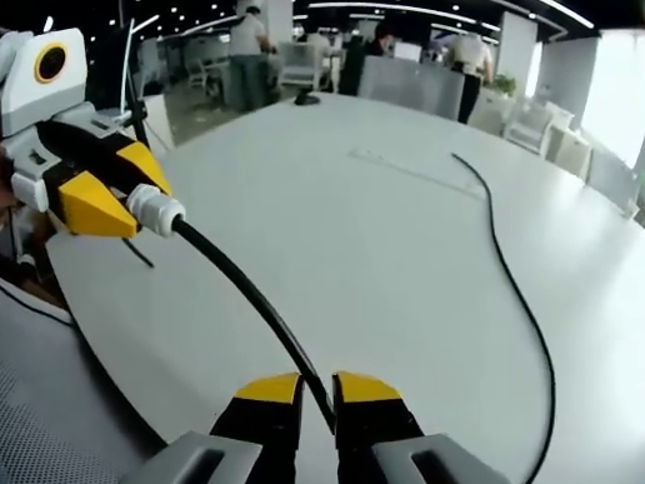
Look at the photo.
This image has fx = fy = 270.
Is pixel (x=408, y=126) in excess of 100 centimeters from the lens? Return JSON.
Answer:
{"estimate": false}
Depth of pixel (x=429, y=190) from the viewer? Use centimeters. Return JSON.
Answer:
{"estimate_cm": 45.8}
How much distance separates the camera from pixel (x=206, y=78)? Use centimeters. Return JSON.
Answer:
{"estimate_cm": 347.1}
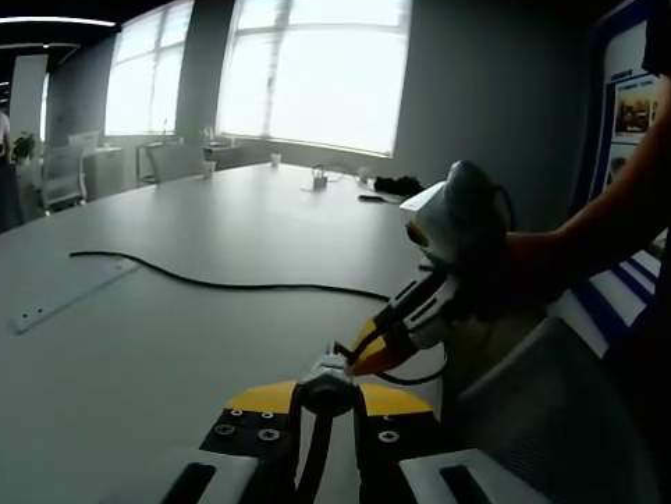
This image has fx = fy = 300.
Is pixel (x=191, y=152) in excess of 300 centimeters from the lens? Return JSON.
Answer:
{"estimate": false}
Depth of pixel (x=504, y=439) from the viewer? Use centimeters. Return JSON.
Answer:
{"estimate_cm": 22.1}
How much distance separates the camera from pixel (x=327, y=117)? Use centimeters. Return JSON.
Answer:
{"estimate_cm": 250.0}
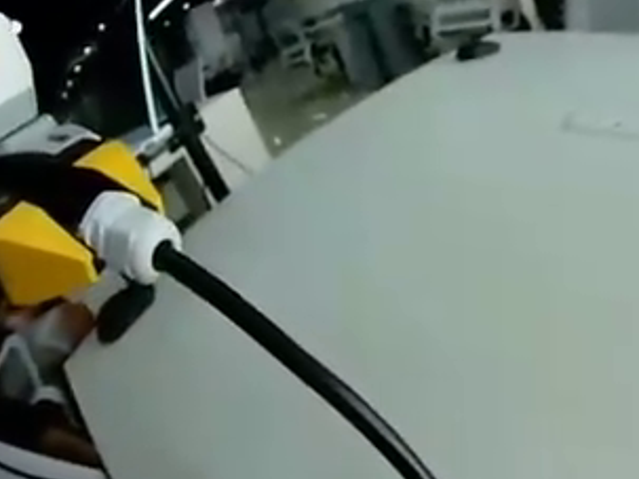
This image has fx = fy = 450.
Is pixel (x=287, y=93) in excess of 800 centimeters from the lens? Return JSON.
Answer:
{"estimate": false}
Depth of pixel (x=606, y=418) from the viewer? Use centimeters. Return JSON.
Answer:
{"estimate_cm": 17.8}
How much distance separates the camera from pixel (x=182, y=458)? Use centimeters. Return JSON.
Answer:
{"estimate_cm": 30.0}
